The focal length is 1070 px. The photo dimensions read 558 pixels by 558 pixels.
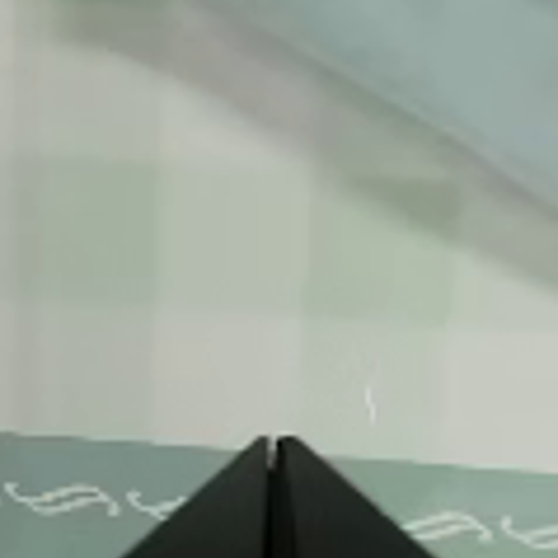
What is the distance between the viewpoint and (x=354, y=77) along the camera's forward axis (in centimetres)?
28.8

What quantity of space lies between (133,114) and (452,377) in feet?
0.385

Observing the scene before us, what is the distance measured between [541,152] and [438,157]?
2.8 centimetres

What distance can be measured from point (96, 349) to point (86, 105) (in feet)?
0.230

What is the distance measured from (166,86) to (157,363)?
0.080 metres

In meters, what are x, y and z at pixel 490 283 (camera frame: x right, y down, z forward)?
(0.059, 0.001, 0.304)

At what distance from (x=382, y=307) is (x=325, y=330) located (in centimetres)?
1.7

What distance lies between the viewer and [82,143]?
29.6 cm

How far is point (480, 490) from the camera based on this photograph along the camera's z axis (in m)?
0.320

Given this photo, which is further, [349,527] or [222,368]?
[222,368]

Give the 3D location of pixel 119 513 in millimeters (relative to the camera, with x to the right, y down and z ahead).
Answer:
(-48, 70, 323)

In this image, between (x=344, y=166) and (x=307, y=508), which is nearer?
(x=307, y=508)

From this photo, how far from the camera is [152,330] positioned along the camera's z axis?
0.309 m

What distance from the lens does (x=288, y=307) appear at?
30.7cm

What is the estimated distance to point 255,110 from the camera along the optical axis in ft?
0.959

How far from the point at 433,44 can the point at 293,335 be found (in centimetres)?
9.0

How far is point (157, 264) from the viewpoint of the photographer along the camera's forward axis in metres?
0.304

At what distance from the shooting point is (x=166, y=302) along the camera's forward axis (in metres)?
0.307

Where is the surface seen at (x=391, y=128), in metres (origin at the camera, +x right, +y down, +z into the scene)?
(0.031, -0.041, 0.293)

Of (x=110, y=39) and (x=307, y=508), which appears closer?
(x=307, y=508)

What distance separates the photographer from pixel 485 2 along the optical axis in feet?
0.925
